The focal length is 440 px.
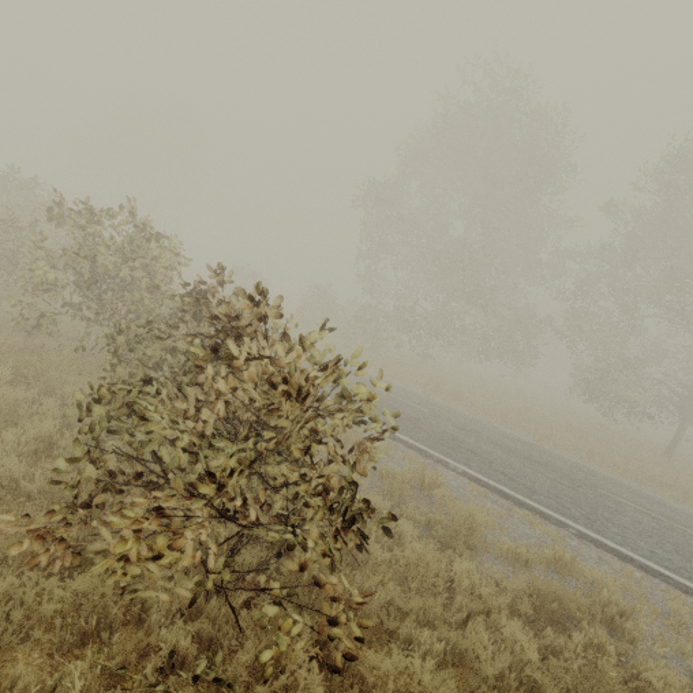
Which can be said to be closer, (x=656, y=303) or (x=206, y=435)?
(x=206, y=435)

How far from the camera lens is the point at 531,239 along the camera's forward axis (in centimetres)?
3073

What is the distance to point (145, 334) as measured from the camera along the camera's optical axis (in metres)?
6.01

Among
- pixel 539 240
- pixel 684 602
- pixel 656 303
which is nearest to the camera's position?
pixel 684 602

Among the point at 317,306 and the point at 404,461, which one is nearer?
the point at 404,461

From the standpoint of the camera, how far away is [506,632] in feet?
15.5

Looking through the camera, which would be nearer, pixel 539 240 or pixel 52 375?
pixel 52 375

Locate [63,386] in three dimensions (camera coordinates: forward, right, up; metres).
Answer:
(7.40, -4.78, -0.66)

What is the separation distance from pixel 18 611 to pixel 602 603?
22.0 feet

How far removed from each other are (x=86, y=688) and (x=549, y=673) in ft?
14.5

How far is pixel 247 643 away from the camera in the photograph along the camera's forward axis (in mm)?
3495

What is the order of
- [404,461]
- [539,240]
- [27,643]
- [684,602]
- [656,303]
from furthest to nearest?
[539,240] → [656,303] → [404,461] → [684,602] → [27,643]

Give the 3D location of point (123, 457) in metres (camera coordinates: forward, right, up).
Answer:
(3.62, -1.83, -0.90)

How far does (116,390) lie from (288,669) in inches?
100

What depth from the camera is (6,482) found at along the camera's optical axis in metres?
4.68

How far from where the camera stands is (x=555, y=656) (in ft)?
16.9

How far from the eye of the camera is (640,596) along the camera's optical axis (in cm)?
692

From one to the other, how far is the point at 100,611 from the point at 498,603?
14.2ft

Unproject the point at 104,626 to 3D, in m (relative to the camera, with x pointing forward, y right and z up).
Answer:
(3.62, -1.97, -2.27)

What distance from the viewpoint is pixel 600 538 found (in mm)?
8617

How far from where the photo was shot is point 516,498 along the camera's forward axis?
30.8 feet

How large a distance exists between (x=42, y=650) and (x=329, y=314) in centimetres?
2996
